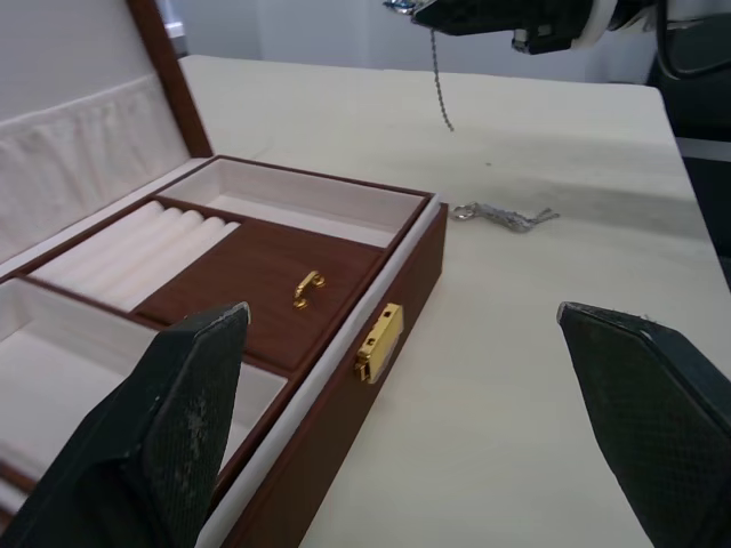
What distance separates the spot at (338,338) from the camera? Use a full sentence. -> Measured from the camera, the spot at (338,338) is 0.163 metres away.
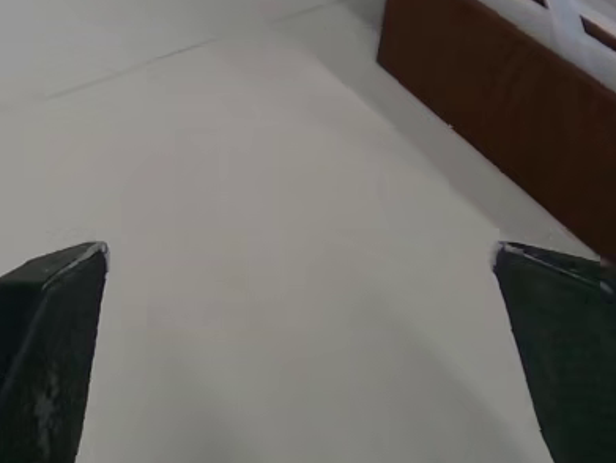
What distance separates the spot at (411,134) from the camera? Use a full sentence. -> Measured from the camera, the spot at (411,134) is 0.245 metres away.
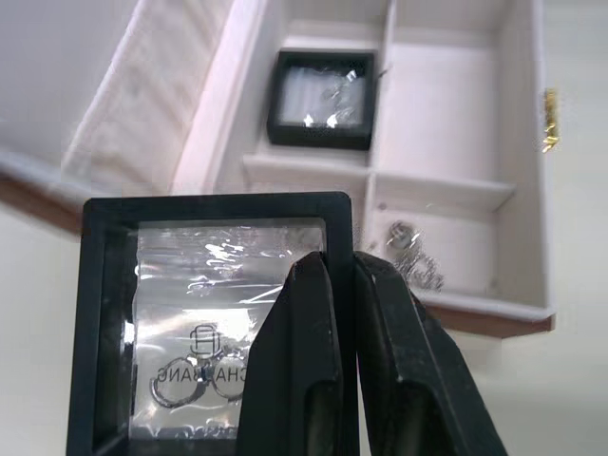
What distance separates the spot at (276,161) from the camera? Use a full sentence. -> Measured from the camera, the spot at (276,161) is 0.213 metres away.
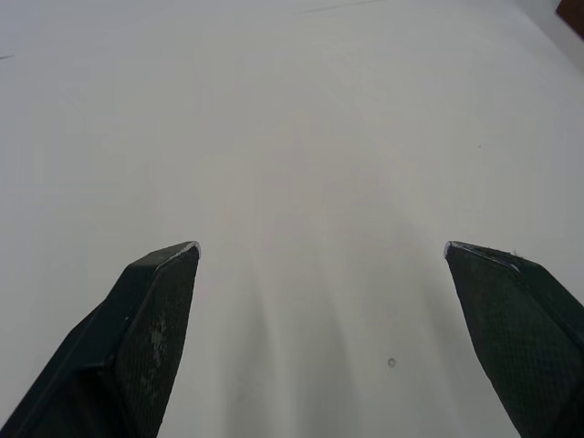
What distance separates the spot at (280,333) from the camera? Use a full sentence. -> Measured from the camera, the spot at (280,333) is 0.150 metres away.
